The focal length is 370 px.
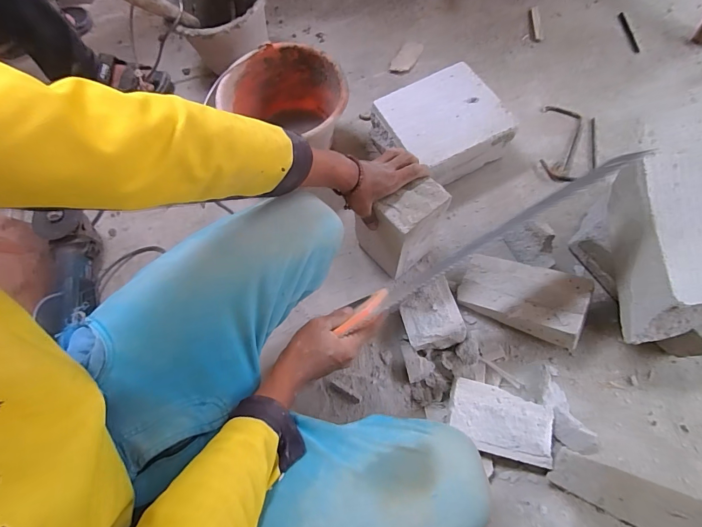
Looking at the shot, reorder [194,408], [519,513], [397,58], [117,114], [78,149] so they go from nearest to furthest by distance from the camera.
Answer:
[78,149]
[117,114]
[194,408]
[519,513]
[397,58]

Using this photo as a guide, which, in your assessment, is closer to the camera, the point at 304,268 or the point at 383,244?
the point at 304,268

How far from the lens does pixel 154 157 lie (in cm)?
28.9

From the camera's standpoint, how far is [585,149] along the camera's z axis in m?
0.806

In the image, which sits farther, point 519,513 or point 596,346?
point 596,346

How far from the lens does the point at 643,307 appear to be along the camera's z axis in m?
0.518

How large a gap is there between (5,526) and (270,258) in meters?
0.292

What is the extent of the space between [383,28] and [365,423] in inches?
37.59

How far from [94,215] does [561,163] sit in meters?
1.004

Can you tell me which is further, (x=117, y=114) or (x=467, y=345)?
(x=467, y=345)

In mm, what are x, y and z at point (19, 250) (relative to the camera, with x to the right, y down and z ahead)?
(-638, -25, 712)

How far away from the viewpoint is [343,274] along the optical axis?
0.725 m

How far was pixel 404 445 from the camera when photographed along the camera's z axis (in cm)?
37.5

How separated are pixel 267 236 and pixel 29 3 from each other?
2.450 feet

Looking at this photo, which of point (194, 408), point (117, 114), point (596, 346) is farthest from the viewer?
point (596, 346)

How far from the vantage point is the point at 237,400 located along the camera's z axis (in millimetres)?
415

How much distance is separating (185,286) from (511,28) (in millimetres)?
994

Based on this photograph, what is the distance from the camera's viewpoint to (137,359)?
40.0 cm

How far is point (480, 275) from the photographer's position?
67.9cm

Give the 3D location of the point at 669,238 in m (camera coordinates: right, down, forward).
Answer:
(0.443, -0.035, 0.514)

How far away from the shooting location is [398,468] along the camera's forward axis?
1.176 feet

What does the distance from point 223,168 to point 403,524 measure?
364 millimetres

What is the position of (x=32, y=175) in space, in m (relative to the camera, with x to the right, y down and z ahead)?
(-0.195, -0.054, 0.226)
